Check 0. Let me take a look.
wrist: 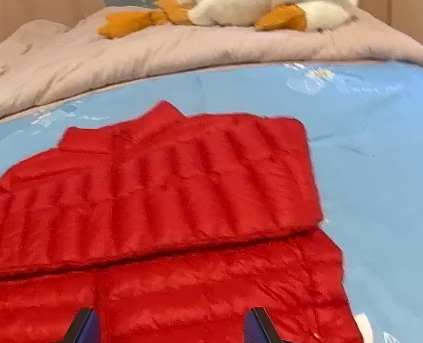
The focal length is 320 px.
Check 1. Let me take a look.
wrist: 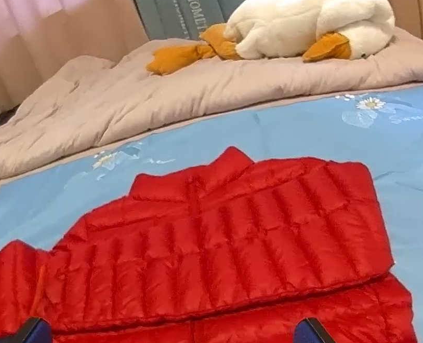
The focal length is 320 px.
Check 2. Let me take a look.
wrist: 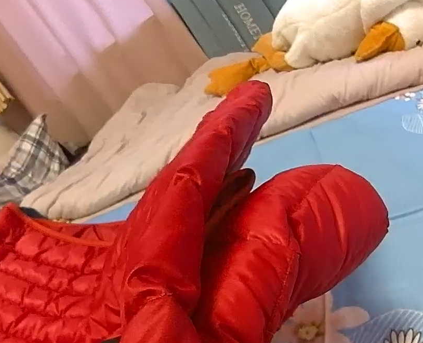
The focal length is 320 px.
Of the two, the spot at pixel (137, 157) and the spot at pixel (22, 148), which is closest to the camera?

The spot at pixel (137, 157)

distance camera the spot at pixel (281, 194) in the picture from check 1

Approx. 37.2 centimeters

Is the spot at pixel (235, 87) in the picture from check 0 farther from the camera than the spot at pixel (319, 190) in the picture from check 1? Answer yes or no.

Yes

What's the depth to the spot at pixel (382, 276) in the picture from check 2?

Approx. 27.1 centimeters

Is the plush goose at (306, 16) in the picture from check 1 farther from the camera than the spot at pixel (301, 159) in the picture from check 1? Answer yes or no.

Yes

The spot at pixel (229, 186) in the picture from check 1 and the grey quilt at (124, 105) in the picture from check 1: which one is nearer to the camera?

The spot at pixel (229, 186) in the picture from check 1

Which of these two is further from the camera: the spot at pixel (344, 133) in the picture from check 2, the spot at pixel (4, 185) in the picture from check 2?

The spot at pixel (4, 185) in the picture from check 2

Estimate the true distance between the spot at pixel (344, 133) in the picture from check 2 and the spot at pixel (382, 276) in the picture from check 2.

Approx. 31.5 centimeters

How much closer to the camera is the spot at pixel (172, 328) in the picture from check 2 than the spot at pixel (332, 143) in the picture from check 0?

34.6 centimeters

